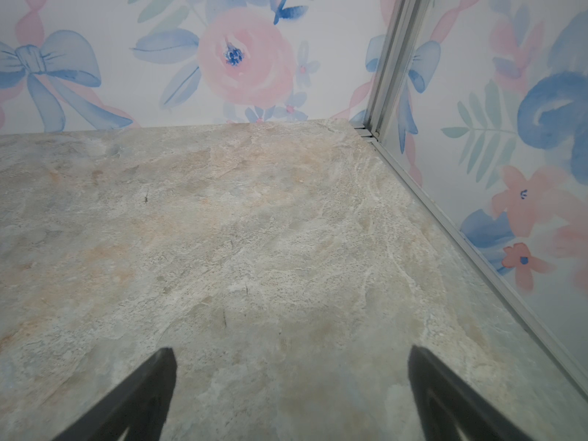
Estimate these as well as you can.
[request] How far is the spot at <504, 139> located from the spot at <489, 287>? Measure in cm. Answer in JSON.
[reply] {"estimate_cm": 16.0}
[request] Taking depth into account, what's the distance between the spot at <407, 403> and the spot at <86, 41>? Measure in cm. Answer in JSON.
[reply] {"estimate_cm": 49.5}
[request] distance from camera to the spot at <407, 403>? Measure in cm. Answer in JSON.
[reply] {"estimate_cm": 16.3}
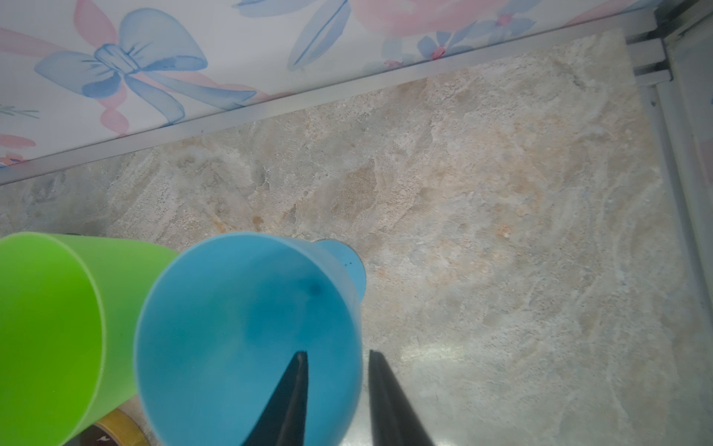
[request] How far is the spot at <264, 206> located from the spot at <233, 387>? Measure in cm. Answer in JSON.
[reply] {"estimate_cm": 18.0}
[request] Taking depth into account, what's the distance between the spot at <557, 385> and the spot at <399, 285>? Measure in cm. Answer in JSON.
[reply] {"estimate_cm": 15.3}
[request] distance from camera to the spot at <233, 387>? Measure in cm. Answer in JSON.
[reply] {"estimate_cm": 10.9}
